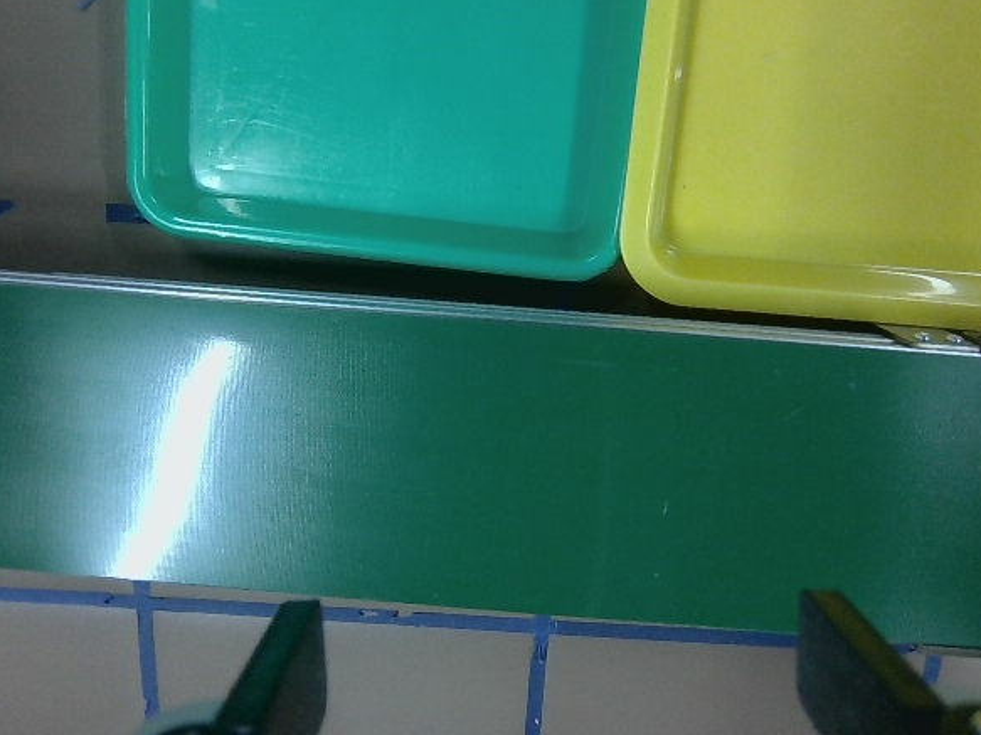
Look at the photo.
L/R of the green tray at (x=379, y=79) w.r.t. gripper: left
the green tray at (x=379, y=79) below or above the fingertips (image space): above
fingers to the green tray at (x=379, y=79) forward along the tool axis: 10.0 in
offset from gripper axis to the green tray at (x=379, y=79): left by 2.9 in, up by 6.2 in
